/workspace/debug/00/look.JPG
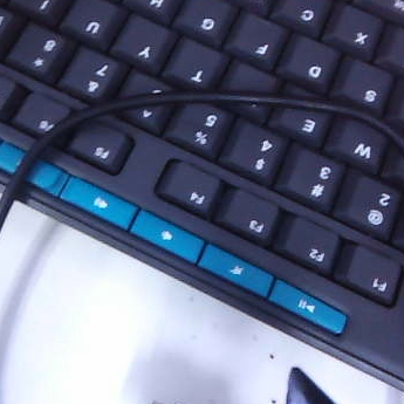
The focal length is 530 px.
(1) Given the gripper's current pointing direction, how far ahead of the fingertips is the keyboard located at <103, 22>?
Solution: Roughly 0.114 meters
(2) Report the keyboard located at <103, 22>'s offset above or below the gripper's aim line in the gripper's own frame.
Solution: Up 0.032 meters
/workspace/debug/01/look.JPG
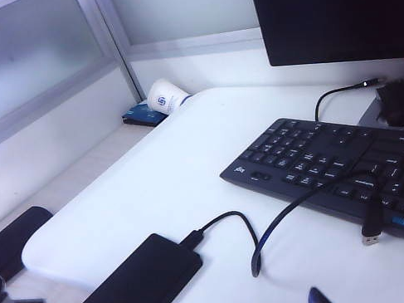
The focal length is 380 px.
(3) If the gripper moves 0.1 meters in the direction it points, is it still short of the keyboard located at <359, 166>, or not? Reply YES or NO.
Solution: YES
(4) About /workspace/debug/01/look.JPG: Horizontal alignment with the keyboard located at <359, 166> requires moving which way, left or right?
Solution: Right
